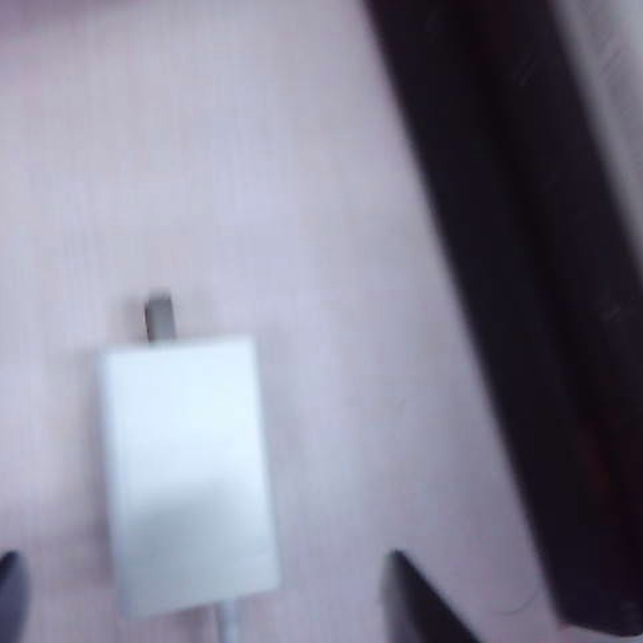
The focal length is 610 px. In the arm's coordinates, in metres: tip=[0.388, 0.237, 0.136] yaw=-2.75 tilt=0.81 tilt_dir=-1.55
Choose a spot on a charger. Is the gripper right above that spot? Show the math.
Charger: at (186, 469)
Spot straight below the gripper: (142, 511)
Offset right in the image ≈ 0.011 m
Offset up in the image ≈ 0.010 m
Image right, in the arm's axes = (cos(yaw), sin(yaw)) = (cos(-2.75), sin(-2.75)) = (-0.924, -0.382)
Image up, in the arm's axes = (-sin(yaw), cos(yaw)) = (0.382, -0.924)
Move = offset right × image right + offset up × image up = 0.011 × (-0.924, -0.382) + 0.010 × (0.382, -0.924) = (-0.006, -0.013) m
New position = tip + move = (0.388, 0.237) + (-0.006, -0.013) = (0.382, 0.224) m
Distance to move = √((-0.006)² + (-0.013)²) = 0.014 m
Lined up (within 0.02 m)? 0.014 < 0.02, so yes
